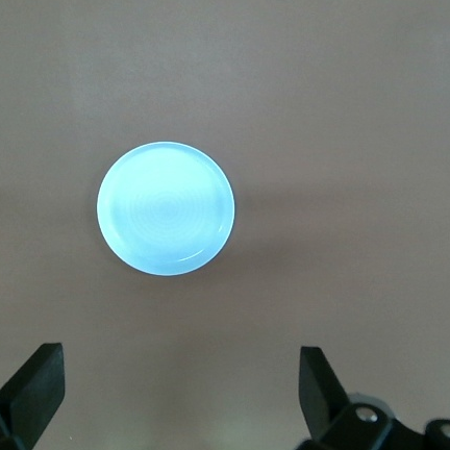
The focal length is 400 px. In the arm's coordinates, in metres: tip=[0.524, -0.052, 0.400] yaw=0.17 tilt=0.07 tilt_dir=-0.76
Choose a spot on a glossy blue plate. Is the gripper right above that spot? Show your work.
Glossy blue plate: pixel (166, 208)
Going straight down, the gripper lands at: (188, 202)
Offset right in the image ~ -0.031 m
Offset up in the image ~ -0.008 m
Image right, in the arm's axes = (cos(yaw), sin(yaw)) = (cos(0.17), sin(0.17)) = (0.986, 0.169)
Image up, in the arm's axes = (-sin(yaw), cos(yaw)) = (-0.169, 0.986)
Move = offset right * image right + offset up * image up = -0.031 * (0.986, 0.169) + (-0.008) * (-0.169, 0.986) = (-0.029, -0.013) m
New position = tip + move = (0.524, -0.052) + (-0.029, -0.013) = (0.495, -0.065) m
Length of the move = sqrt((-0.029)**2 + (-0.013)**2) = 0.032 m
Lined up (within 0.02 m)? 0.032 >= 0.02, so no
